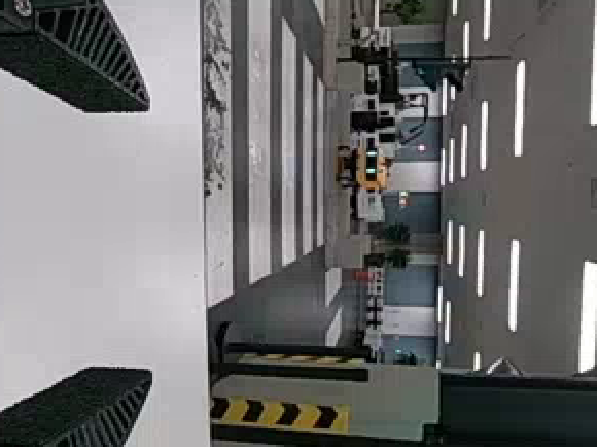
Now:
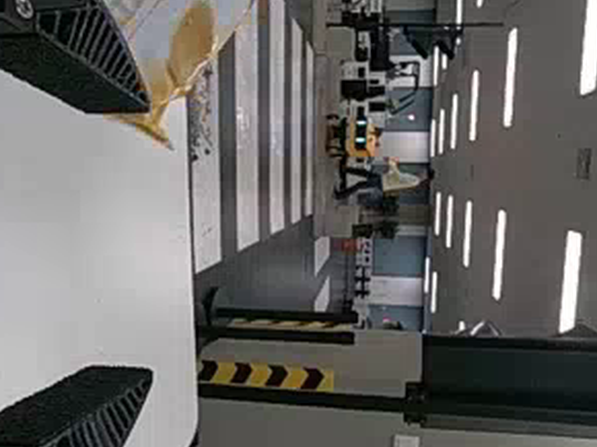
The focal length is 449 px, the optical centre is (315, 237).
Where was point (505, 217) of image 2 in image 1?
[518, 246]
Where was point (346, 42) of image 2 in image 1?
[356, 75]
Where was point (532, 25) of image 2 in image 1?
[538, 57]
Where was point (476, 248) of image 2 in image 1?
[490, 277]
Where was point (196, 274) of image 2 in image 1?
[208, 307]
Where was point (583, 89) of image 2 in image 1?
[593, 120]
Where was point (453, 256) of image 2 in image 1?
[467, 285]
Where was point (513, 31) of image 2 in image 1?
[521, 64]
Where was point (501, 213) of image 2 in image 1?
[514, 242]
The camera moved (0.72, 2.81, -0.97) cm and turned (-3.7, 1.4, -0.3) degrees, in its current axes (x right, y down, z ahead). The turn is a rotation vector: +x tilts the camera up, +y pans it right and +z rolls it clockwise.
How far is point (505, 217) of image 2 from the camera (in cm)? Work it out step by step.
In image 1: (518, 246)
Lens distortion: small
With the camera's turn undone = (518, 246) rotated by (3.7, -1.4, 0.3) degrees = (505, 218)
Disparity in y = 218 − 217 = 1 px, too small to triangulate
Depth by eye ≈ 606.8 cm
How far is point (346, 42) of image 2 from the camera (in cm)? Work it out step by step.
In image 1: (356, 75)
Lens distortion: small
With the camera's turn undone = (356, 75) rotated by (3.7, -1.4, 0.3) degrees = (347, 42)
Disparity in x = 347 − 346 = 1 px, too small to triangulate
Depth by eye ≈ 636.1 cm
